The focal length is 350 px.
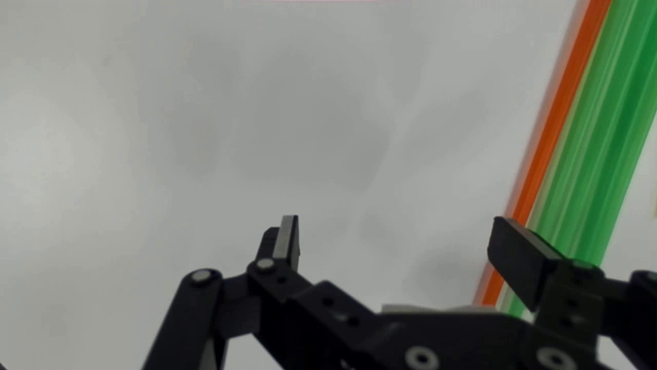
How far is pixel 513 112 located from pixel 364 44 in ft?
0.287

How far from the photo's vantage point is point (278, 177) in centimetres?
20.7

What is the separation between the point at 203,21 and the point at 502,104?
0.159m

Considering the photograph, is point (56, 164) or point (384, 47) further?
point (56, 164)

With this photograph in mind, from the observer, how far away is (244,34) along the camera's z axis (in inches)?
6.85

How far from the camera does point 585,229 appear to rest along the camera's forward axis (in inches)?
8.53

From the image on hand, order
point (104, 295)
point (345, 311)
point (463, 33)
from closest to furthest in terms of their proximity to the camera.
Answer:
point (345, 311), point (463, 33), point (104, 295)

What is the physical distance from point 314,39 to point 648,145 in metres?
0.191

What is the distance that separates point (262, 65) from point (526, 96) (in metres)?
0.139

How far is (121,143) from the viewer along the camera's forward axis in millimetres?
200

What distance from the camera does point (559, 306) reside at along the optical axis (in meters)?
0.088

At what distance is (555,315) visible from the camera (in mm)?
86

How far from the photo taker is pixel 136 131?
0.646 ft

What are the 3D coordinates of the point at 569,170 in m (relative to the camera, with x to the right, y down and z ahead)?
(0.141, -0.008, 0.201)

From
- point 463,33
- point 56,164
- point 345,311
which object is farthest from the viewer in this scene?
point 56,164

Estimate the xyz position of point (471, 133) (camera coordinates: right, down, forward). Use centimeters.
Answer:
(8.2, -2.8, 19.4)

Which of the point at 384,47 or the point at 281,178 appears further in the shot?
the point at 281,178

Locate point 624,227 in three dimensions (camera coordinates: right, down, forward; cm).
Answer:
(18.6, 2.7, 21.7)

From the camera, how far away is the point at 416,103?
187 mm

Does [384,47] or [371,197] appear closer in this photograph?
[384,47]

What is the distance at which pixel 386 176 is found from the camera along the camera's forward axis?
0.676ft

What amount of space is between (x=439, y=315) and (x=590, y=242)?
0.191 m
